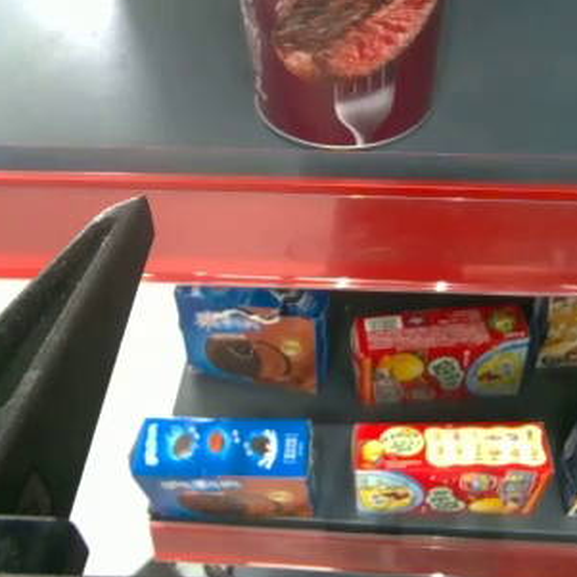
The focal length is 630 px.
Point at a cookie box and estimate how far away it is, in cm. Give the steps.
Position in the image: (432, 466)
Endpoints: (355, 468), (553, 468)
Apparent span = 553 - 355 = 198 px
Actual span ≈ 13.3 cm
Depth = focal length × actual span / apparent span = 630 × 13.3 / 198 = 42.3 cm
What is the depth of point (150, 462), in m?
0.425
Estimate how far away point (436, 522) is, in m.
0.460
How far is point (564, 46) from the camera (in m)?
0.227
